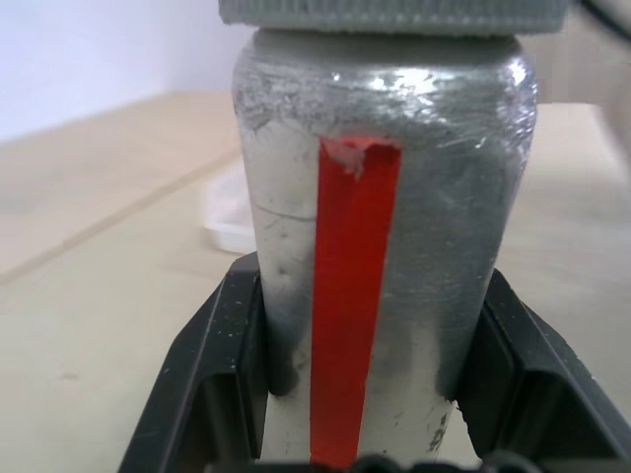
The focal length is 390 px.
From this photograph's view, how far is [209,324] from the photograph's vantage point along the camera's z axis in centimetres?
6.6

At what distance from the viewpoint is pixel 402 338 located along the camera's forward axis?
0.062 meters

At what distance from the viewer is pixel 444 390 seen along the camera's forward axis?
0.072 m

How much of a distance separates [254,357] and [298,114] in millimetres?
40

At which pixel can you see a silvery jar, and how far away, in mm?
[385, 245], 55 mm

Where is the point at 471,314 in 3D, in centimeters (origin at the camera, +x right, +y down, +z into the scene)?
(2.6, 1.2, 6.4)

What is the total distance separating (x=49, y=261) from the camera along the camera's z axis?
0.849ft

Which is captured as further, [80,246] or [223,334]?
[80,246]

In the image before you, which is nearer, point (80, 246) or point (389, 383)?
point (389, 383)

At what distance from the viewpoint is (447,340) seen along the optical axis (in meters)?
0.064

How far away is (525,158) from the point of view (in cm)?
5.8

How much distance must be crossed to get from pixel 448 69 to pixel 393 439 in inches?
2.61

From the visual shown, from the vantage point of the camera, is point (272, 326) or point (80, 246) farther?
point (80, 246)

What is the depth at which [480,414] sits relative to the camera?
0.069m

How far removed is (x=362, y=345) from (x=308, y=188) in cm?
2.7

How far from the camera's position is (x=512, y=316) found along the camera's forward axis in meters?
0.066

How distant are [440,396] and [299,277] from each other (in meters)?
0.037

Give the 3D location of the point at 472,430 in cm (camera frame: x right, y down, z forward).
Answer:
(2.9, 3.6, 7.2)
